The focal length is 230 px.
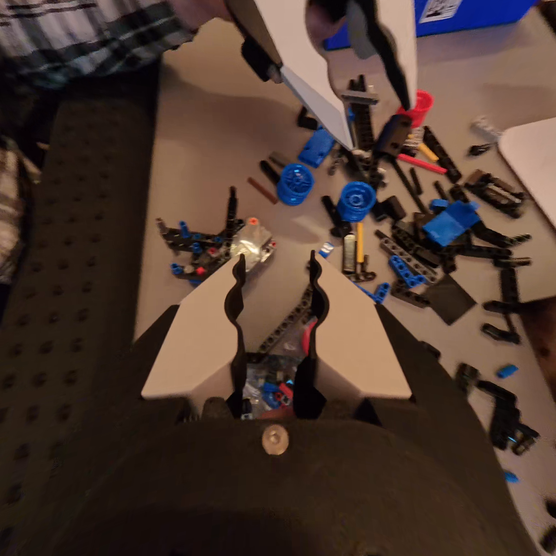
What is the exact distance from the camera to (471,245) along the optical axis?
202mm

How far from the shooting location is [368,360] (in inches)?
2.80

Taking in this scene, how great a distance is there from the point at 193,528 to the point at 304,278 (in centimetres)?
17.6

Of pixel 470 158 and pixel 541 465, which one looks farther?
pixel 470 158

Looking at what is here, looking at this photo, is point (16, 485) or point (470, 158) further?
point (470, 158)

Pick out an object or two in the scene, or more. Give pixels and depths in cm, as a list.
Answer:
- plaid sleeve [75,38]: 22.2 cm
- blue bin [468,16]: 28.8 cm
- long black beam [290,320]: 19.0 cm
- partly built assembly [211,243]: 18.3 cm

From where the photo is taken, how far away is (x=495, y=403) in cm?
17.1

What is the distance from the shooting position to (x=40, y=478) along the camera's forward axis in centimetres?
14.5

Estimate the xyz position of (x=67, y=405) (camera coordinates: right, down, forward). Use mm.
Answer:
(-143, 86, 158)

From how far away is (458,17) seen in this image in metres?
0.287

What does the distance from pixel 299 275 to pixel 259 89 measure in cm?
23.6

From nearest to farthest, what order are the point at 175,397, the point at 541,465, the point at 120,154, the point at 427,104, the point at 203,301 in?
1. the point at 175,397
2. the point at 203,301
3. the point at 541,465
4. the point at 120,154
5. the point at 427,104

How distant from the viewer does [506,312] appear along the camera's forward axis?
0.613 ft

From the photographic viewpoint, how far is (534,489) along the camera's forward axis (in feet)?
0.512

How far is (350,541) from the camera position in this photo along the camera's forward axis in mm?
37

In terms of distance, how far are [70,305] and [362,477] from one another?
222 millimetres

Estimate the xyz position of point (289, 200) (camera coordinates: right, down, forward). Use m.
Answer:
(0.011, -0.073, 0.219)

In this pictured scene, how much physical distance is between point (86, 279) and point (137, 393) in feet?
0.563
